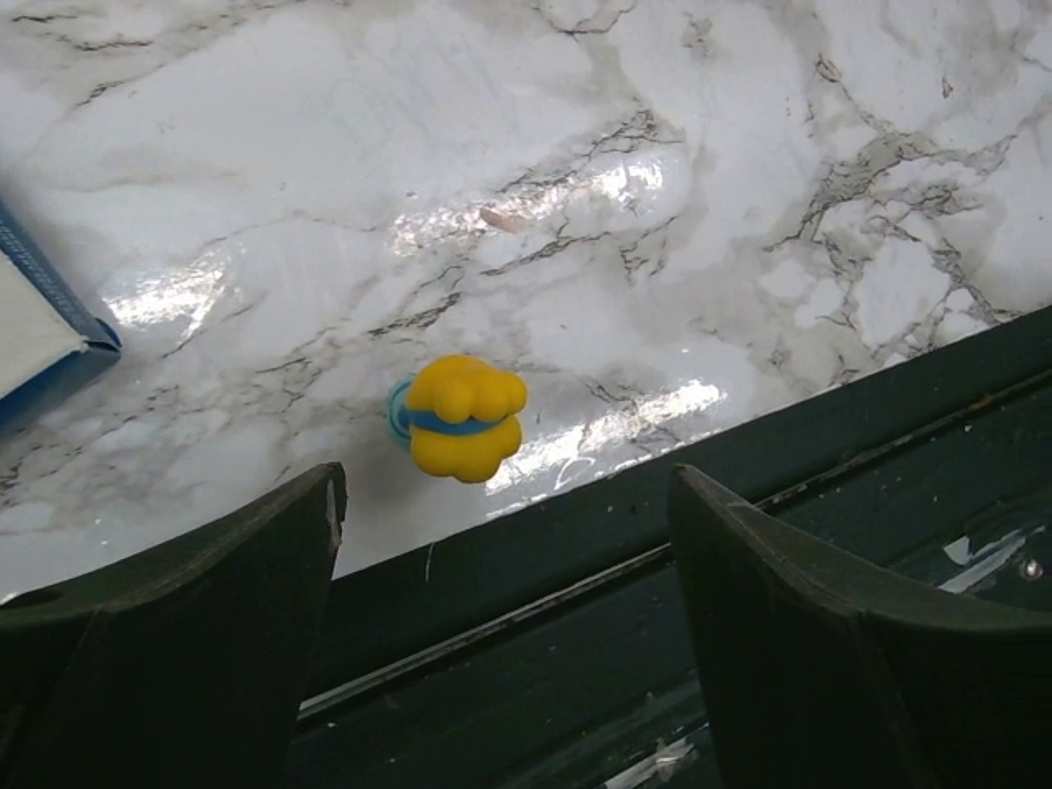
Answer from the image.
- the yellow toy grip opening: 3.0 cm
